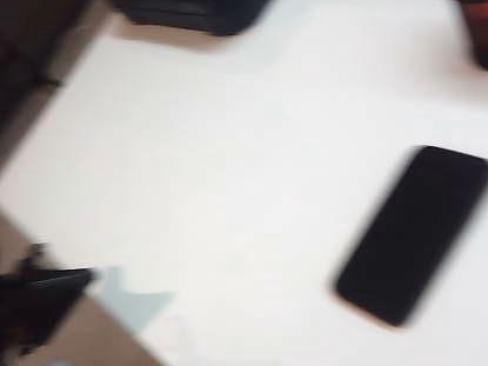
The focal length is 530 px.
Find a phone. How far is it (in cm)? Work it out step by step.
Location: (401, 250)
Opposite edges: (365, 310), (459, 153)
Size in pixels = √((459 - 365)² + (310 - 153)²) = 183 px
True size ≈ 16.2 cm
Depth = focal length × true size / size in pixels = 530 × 16.2 / 183 = 46.9 cm
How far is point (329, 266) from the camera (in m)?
0.514
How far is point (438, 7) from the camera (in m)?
0.582
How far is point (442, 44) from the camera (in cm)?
55.6
